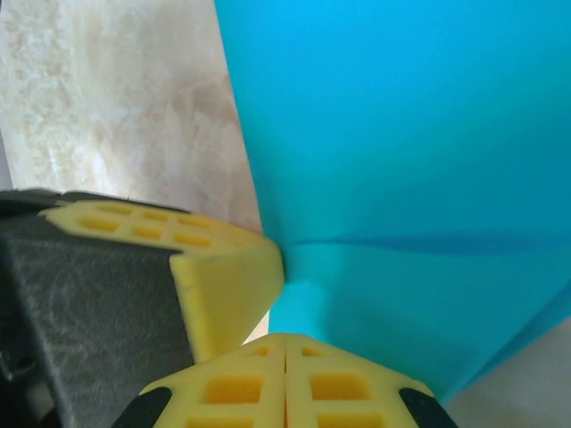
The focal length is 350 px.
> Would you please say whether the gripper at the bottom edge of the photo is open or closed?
It looks closed, as its two yellow fingertips meet in the middle.
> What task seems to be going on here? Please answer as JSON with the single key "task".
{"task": "handling or folding a blue sheet"}
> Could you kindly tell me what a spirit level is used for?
A spirit level is used to check whether a surface is perfectly horizontal or vertical.
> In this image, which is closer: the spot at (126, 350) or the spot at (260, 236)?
Closer: the spot at (126, 350)
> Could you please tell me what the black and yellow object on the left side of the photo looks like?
It looks like part of another gripper, with a slotted yellow fingertip on a black body.
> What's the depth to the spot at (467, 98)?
Estimated at 6 centimetres.
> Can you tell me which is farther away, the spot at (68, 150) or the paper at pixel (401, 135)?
The spot at (68, 150) is further.
